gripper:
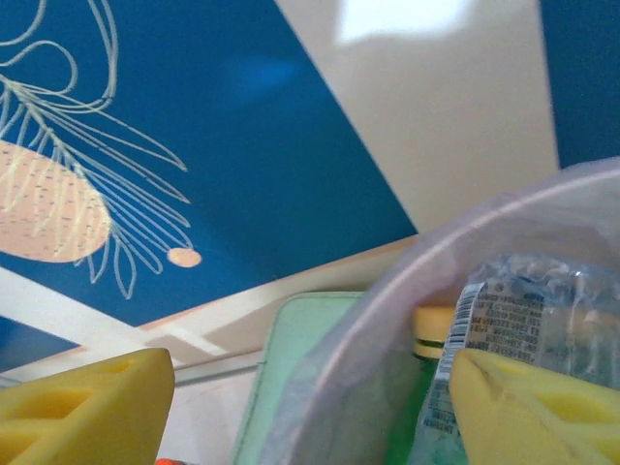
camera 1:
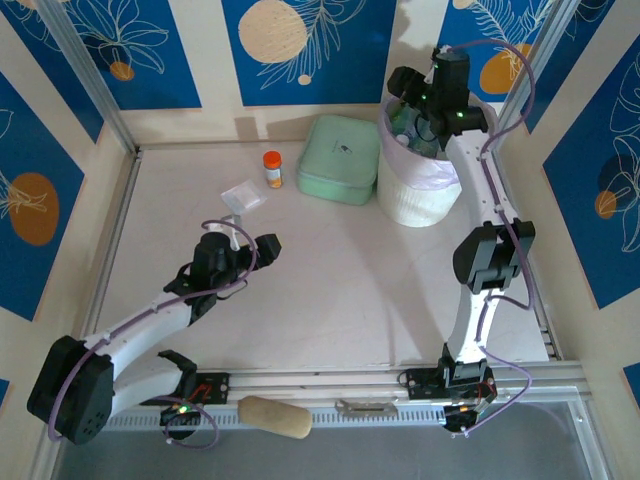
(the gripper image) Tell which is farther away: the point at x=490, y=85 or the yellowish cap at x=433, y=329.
the point at x=490, y=85
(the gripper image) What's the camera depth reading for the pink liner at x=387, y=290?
151 mm
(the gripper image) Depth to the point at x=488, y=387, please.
77 mm
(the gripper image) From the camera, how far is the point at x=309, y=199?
331 mm
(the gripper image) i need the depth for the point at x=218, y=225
360 mm
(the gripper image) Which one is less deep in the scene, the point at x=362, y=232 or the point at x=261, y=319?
the point at x=362, y=232
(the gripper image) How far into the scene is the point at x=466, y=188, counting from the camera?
318 mm
